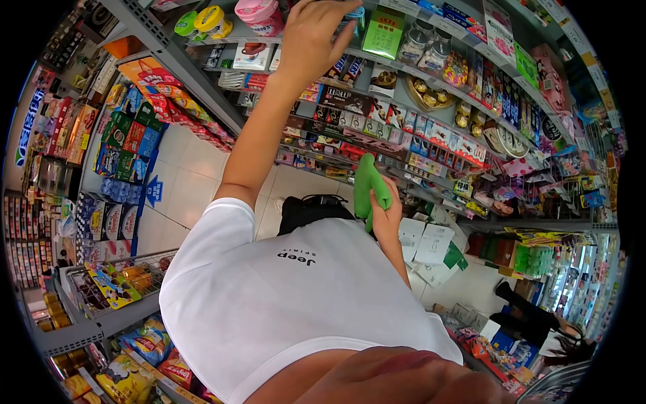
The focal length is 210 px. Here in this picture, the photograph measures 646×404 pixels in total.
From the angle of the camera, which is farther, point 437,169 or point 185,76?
point 437,169

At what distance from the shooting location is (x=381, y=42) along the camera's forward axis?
260 mm

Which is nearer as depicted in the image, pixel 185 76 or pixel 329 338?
pixel 329 338

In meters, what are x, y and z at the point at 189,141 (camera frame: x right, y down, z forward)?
(-1.206, -0.587, 1.615)

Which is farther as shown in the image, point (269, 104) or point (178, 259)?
point (269, 104)

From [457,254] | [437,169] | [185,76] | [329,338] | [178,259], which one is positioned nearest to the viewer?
[329,338]

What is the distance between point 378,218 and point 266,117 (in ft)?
0.908

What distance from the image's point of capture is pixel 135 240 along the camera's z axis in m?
1.490

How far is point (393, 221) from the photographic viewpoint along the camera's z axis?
39.4cm

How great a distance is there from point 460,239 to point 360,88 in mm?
1520

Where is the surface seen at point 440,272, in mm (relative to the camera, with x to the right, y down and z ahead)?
(974, 545, 1370)

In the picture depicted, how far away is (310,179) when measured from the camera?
5.109ft

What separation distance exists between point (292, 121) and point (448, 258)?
146.0 centimetres

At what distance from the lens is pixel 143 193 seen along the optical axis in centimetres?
152.7

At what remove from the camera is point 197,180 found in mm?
1612

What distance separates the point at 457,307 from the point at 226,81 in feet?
7.349

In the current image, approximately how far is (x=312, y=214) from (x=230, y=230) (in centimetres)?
27.3

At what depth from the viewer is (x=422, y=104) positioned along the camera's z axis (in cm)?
38.7

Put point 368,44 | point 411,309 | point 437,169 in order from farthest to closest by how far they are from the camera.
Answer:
point 437,169 > point 368,44 > point 411,309

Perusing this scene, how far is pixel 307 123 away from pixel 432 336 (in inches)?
30.65

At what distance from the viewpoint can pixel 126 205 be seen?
130.9cm

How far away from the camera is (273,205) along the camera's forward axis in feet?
5.119

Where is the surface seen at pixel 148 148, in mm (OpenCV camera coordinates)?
(-1620, -537, 1423)
